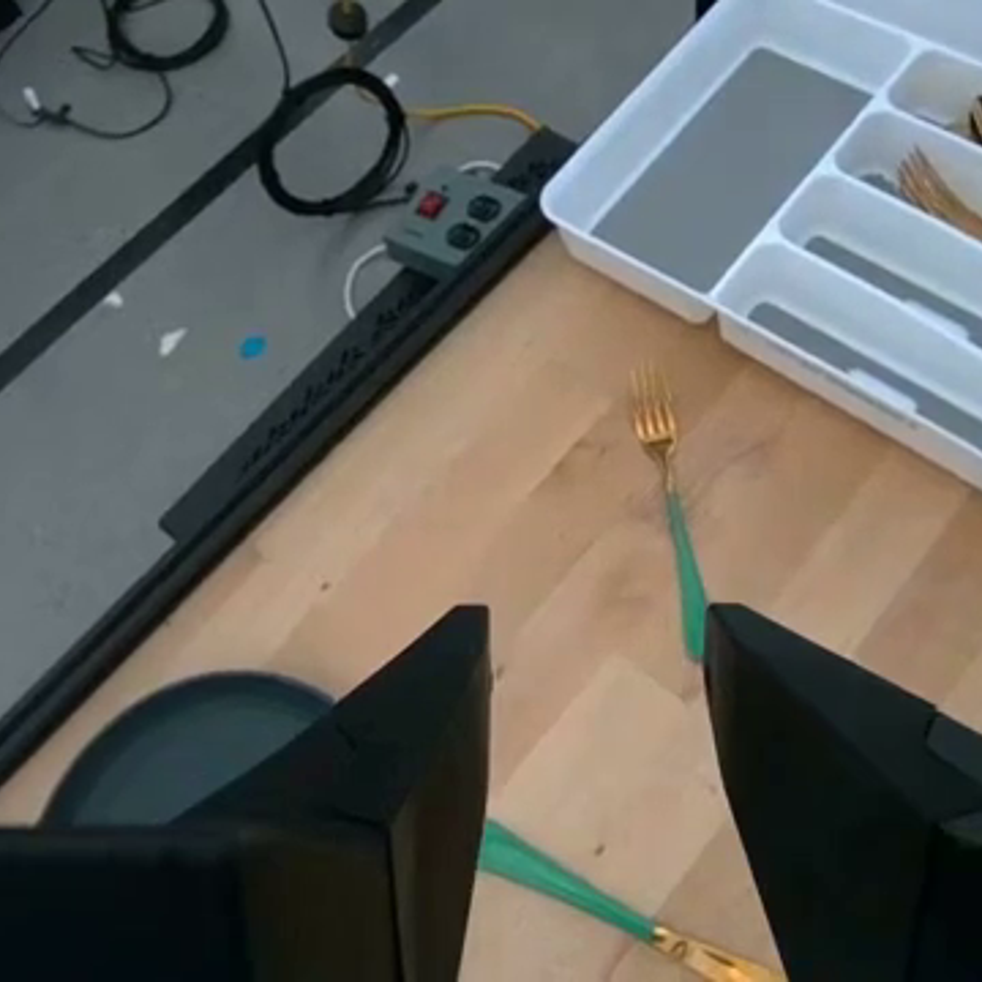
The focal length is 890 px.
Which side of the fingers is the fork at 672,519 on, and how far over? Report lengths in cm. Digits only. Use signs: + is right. 7.6
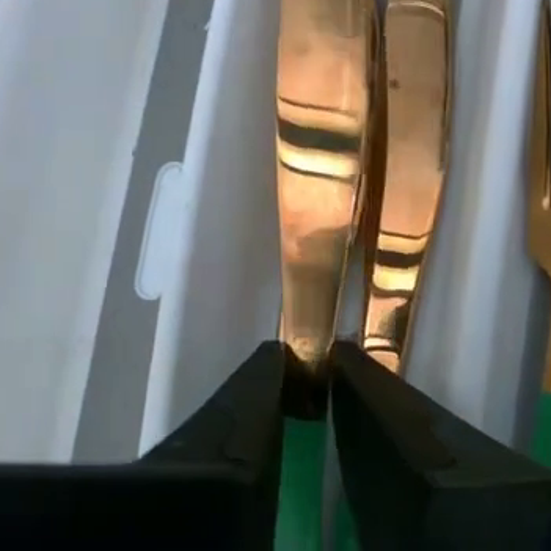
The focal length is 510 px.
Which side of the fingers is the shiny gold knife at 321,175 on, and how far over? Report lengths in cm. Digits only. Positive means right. 0.2
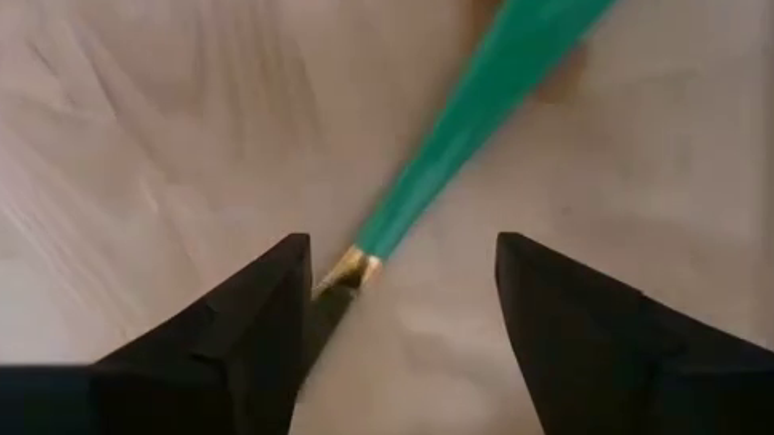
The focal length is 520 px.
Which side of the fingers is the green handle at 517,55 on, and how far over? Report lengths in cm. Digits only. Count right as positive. 2.4
